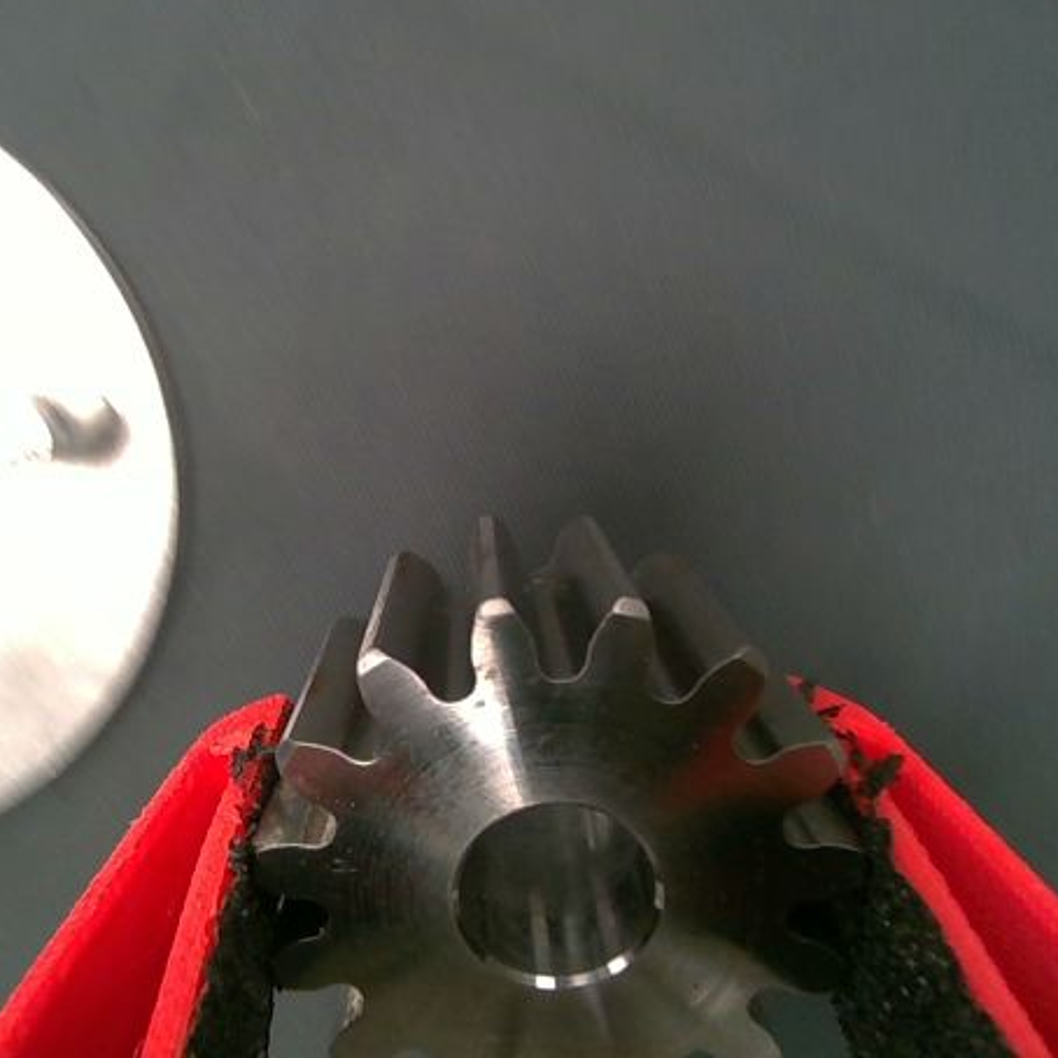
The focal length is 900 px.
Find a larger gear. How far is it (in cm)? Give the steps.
Pixel: (553, 835)
Opposite edges: (278, 788), (830, 788)
Apparent size = 830 − 278 = 552 px
Actual size ≈ 4.5 cm
Distance from the camera = focal length × actual size / apparent size = 900 × 4.5 / 552 = 7.3 cm
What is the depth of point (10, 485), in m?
0.152
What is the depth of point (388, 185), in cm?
15.4
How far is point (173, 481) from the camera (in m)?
0.155
